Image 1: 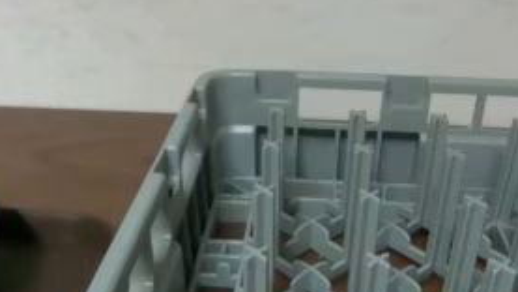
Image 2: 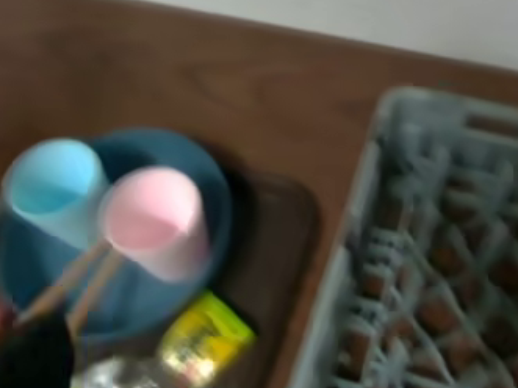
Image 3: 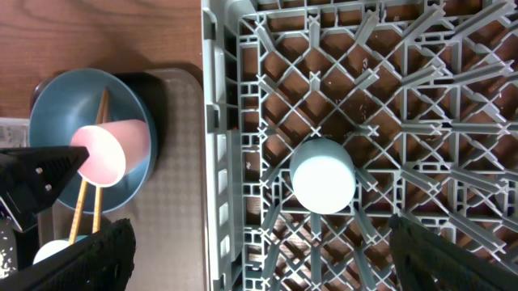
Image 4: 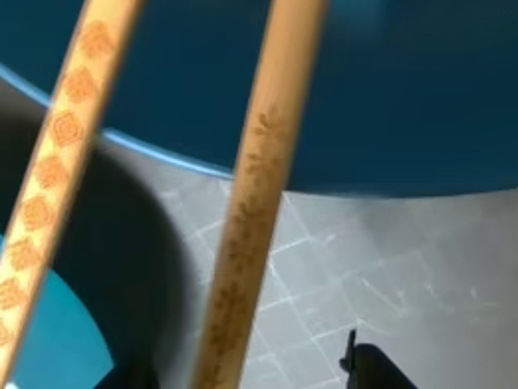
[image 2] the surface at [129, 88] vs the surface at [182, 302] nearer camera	The surface at [182, 302].
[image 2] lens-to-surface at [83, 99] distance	0.617m.
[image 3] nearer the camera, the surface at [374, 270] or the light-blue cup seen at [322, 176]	The light-blue cup seen at [322, 176].
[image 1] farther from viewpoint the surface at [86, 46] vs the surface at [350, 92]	The surface at [86, 46].
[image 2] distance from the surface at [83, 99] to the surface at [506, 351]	0.519m.
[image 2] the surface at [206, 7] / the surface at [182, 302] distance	0.405m.
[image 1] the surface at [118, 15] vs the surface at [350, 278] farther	The surface at [118, 15].
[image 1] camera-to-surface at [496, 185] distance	0.462m.
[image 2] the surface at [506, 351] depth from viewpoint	0.395m.
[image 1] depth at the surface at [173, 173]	0.336m.
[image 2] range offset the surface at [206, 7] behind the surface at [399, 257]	0.213m.
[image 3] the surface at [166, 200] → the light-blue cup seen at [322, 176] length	0.259m.
